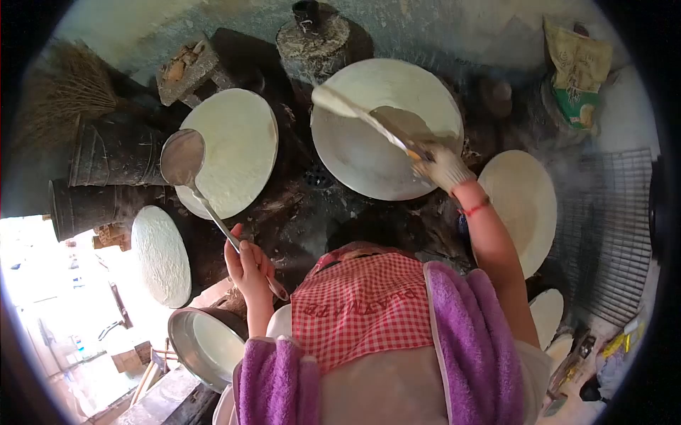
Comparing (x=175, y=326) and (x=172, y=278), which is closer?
(x=172, y=278)

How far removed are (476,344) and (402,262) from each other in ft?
0.660

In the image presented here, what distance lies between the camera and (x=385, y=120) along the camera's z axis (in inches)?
17.91

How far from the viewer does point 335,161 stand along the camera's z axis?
49.7cm

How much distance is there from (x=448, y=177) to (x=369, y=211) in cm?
100.1

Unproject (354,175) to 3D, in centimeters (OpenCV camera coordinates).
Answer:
(4.6, -7.9, 49.1)

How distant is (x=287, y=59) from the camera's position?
62.7cm

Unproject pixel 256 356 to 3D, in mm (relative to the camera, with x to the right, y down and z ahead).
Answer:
(-89, 167, 197)

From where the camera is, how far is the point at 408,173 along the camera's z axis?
0.473 m

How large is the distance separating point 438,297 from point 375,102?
17.08 inches

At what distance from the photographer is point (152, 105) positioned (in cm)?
108.6

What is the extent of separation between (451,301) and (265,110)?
0.566 metres

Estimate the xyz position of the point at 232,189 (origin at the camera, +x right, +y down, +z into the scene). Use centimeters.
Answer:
(-26.5, -5.5, 52.2)

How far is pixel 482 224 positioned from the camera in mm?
305

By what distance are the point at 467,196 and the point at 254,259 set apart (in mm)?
376

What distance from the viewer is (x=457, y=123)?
1.486ft

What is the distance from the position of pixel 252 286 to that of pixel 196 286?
1.540ft

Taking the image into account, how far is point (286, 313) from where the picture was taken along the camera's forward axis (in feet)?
0.851

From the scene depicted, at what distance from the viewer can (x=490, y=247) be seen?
292 mm
